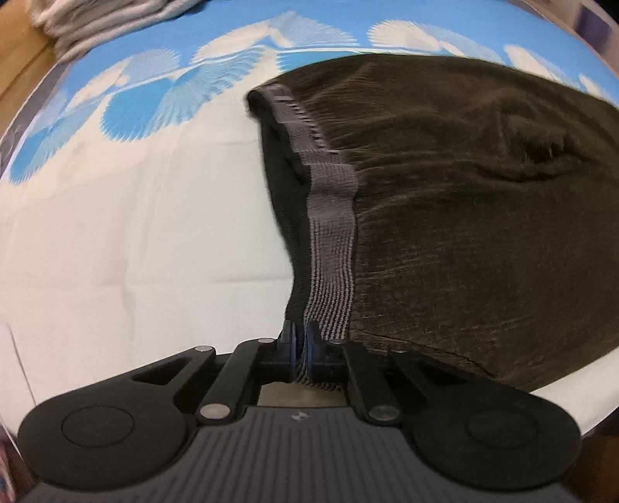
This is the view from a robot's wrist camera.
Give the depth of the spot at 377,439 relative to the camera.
2.0 in.
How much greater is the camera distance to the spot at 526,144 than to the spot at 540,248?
1.5 in.
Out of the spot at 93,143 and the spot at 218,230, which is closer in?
The spot at 218,230.
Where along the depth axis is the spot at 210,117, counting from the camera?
11.4 in.
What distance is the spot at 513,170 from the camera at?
8.3 in.
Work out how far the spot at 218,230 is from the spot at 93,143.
10.9 in.
